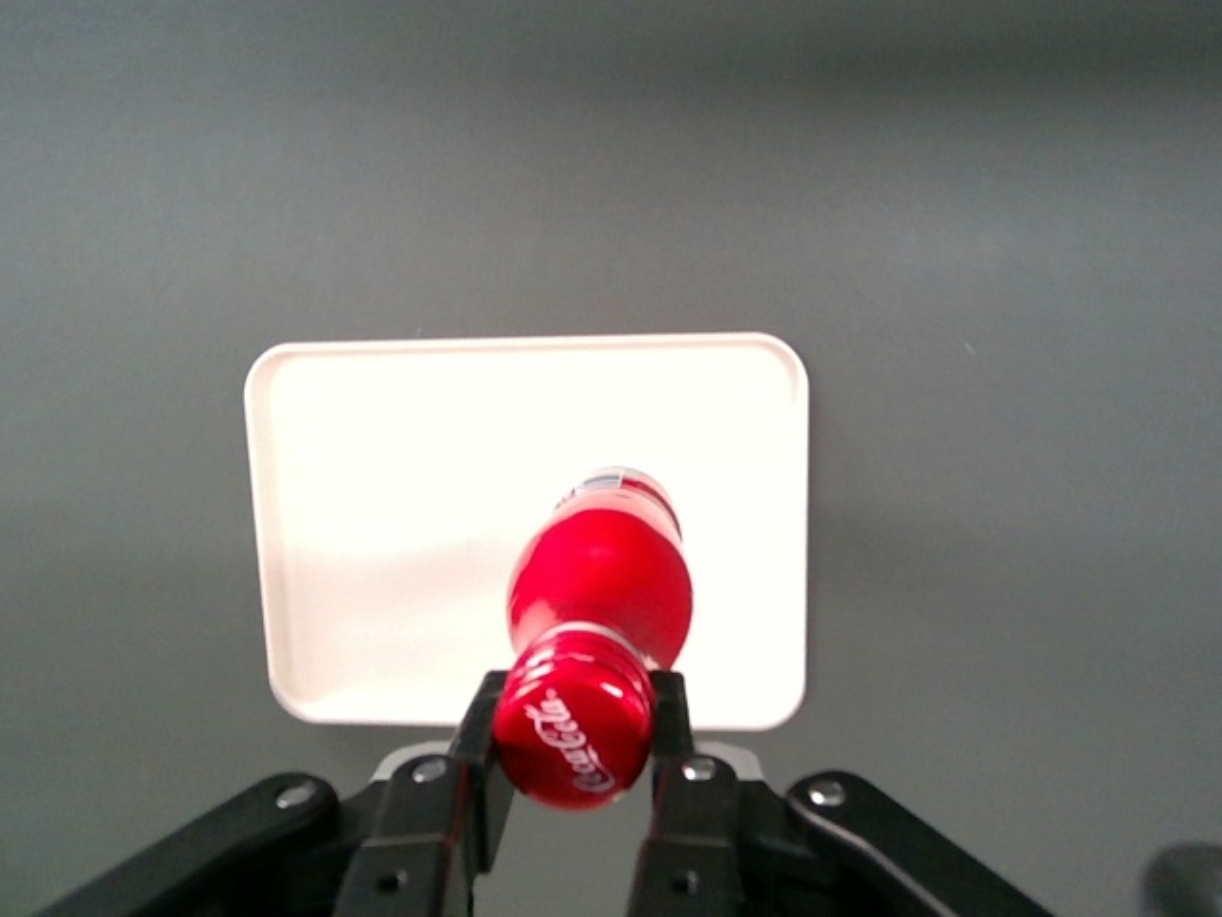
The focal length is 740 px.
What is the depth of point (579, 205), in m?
0.48
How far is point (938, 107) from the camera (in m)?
0.47
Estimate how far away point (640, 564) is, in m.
0.17
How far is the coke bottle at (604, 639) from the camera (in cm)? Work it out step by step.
Actual span ≈ 4.0 cm
Opposite edges: (510, 628), (681, 649)
Apparent span = √((681 - 510)² + (649 - 628)²) = 172 px
Depth = focal length · actual span / apparent span = 740 · 4.0 / 172 = 17.2 cm
